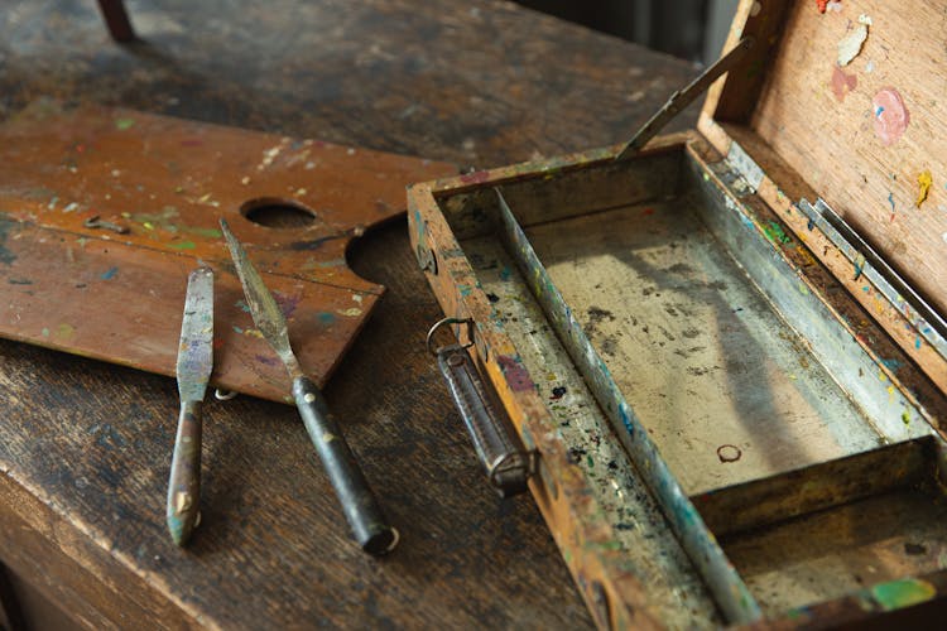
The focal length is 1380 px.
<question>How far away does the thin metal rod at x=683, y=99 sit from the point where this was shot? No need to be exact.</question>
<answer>Approximately 34 in.</answer>
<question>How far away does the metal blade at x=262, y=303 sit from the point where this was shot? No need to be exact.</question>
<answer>Approximately 33 in.</answer>
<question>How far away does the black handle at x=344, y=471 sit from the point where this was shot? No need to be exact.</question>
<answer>Approximately 29 in.</answer>
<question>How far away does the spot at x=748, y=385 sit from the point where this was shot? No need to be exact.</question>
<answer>Approximately 32 in.</answer>
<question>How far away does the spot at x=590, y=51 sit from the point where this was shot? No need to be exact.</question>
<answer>Approximately 46 in.</answer>
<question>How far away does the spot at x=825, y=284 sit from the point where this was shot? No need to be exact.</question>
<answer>Approximately 32 in.</answer>
